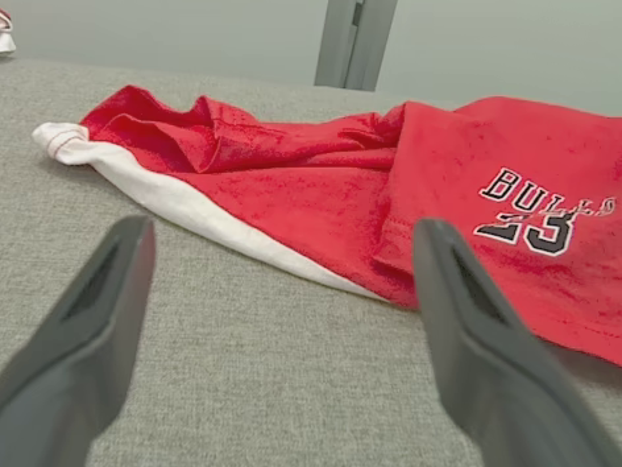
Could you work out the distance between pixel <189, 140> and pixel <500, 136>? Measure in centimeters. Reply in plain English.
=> In the real scene, pixel <189, 140> and pixel <500, 136> are separated by 14.6 cm, point to point.
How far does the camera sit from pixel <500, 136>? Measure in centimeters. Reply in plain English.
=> The depth of pixel <500, 136> is 30.9 cm.
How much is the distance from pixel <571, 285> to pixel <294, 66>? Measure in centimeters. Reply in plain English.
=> distance from pixel <571, 285> to pixel <294, 66> is roughly 54.6 cm
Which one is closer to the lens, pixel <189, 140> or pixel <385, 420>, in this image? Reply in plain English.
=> Looking at pixel <189, 140> and pixel <385, 420>, the camera sits closer to pixel <385, 420>.
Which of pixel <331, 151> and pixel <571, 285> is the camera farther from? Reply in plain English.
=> When pixel <331, 151> and pixel <571, 285> are compared by camera distance, the farther is pixel <331, 151>.
